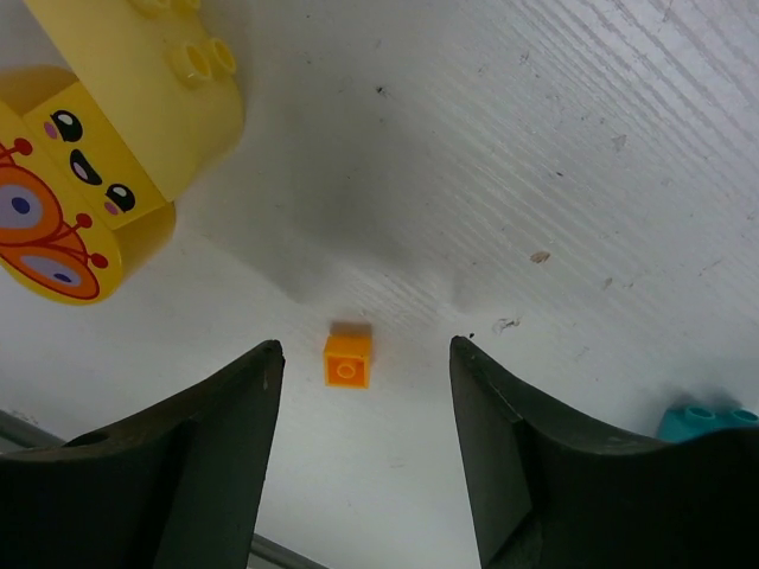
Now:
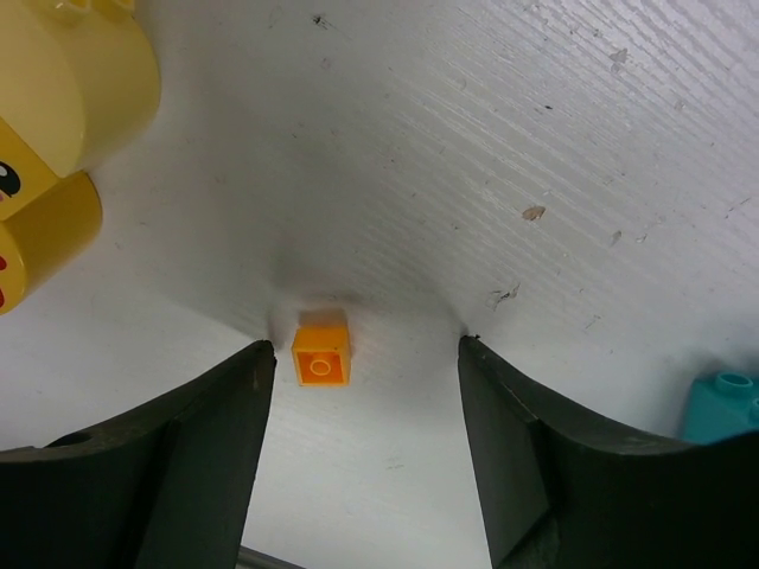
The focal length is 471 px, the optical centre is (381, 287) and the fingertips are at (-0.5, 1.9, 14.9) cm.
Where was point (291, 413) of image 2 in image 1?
[312, 409]
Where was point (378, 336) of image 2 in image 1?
[398, 348]
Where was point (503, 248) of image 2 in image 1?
[512, 283]
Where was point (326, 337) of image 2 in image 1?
[353, 345]
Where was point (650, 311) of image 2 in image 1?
[632, 347]
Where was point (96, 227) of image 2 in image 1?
[169, 235]
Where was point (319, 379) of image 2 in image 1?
[343, 381]
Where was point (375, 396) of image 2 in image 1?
[388, 400]
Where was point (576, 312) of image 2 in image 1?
[569, 343]
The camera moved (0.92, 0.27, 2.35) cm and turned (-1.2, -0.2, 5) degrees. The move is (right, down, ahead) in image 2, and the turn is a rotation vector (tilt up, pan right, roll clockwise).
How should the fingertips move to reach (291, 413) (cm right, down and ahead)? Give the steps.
Same point in image 1: (312, 409)
Lens distortion: small
Corrected for the turn = (312, 409) rotated by (1.2, 0.2, -5) degrees = (324, 404)
Disparity in x = 324 - 291 = 33 px
Pixels from centre = 324 - 381 = -57 px
Depth = (focal length · move right - pixels from centre · move ahead) / disparity = (471 · 0.92 - (-57) · 2.35) / 33 = (433.32 - (-133.95)) / 33 = 567.27 / 33 = 17.2 cm
Right of the camera = (x - centre x) · depth / focal length = (291 - 381) · 17.2 / 471 = -3.3 cm
Down from the camera = (y - centre y) · depth / focal length = (413 - 287) · 17.2 / 471 = 4.6 cm
From the fingertips = (right, down, depth) - fingertips = (-3.3, 4.6, 17.2) - (-0.5, 1.9, 14.9) = (-2.8, 2.7, 2.3) cm
If I closed now, would that point be between the fingertips? no
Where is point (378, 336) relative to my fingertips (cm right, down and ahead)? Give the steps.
Same point in image 1: (398, 348)
Lens distortion: small
Corrected for the turn = (398, 348) rotated by (1.2, 0.2, -5) degrees = (404, 336)
Disparity in x = 404 - 378 = 26 px
Pixels from centre = 404 - 381 = 23 px
Depth = (focal length · move right - pixels from centre · move ahead) / disparity = (471 · 0.92 - 23 · 2.35) / 26 = (433.32 - 54.05) / 26 = 379.27 / 26 = 14.6 cm
Right of the camera = (x - centre x) · depth / focal length = (378 - 381) · 14.6 / 471 = -0.1 cm
Down from the camera = (y - centre y) · depth / focal length = (336 - 287) · 14.6 / 471 = 1.5 cm
From the fingertips = (right, down, depth) - fingertips = (-0.1, 1.5, 14.6) - (-0.5, 1.9, 14.9) = (0.4, -0.4, -0.3) cm
If I closed now, would that point be between the fingertips? yes
